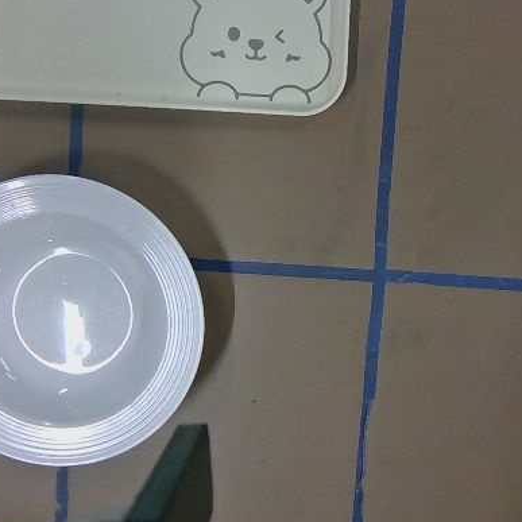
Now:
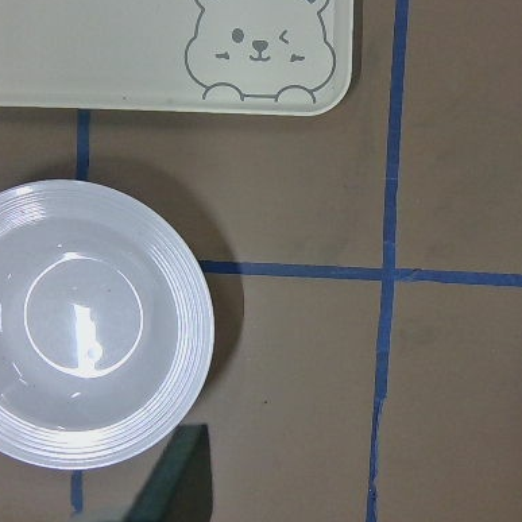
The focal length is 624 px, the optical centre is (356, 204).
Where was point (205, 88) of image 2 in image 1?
[200, 86]
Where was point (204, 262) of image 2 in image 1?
[195, 260]
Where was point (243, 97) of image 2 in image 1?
[238, 96]
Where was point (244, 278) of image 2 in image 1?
[235, 277]
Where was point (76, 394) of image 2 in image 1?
[63, 390]
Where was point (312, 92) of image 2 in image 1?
[307, 92]
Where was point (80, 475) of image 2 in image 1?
[65, 472]
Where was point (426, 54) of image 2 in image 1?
[422, 57]
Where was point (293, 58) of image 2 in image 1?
[289, 58]
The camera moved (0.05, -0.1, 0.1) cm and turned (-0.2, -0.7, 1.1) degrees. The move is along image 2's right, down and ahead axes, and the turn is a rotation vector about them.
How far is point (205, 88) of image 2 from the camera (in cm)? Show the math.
Same point in image 1: (200, 86)
Lens distortion: small
With the camera's turn undone = (200, 86) rotated by (0.2, 0.7, -1.1) degrees = (206, 87)
Shift in x = 206 − 205 = 1 px, too small to triangulate
Depth by eye ≈ 48.6 cm
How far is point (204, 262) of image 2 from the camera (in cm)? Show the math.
Same point in image 1: (195, 260)
Lens distortion: small
With the camera's turn undone = (195, 260) rotated by (0.2, 0.7, -1.1) degrees = (204, 261)
Shift in y = 261 − 262 = -1 px, too small to triangulate
Depth by eye ≈ 50.0 cm
